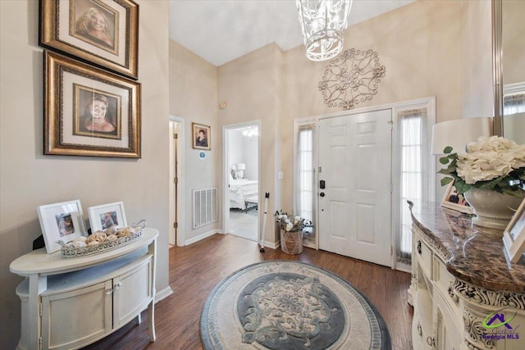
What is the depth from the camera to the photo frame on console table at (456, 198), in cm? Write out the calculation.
Edges: (449, 183), (472, 214)
Real size across the line of sight ≈ 28.5 cm
Size in pixels = √((472 - 449)² + (214 - 183)²) = 39 px
Focal length ≈ 190 px
Depth = focal length × real size / size in pixels = 190 × 28.5 / 39 = 138.8 cm
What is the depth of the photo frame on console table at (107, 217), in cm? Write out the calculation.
Edges: (89, 220), (125, 213)
Real size across the line of sight ≈ 27.7 cm
Size in pixels = √((125 - 89)² + (220 - 213)²) = 37 px
Depth = focal length × real size / size in pixels = 190 × 27.7 / 37 = 142.2 cm
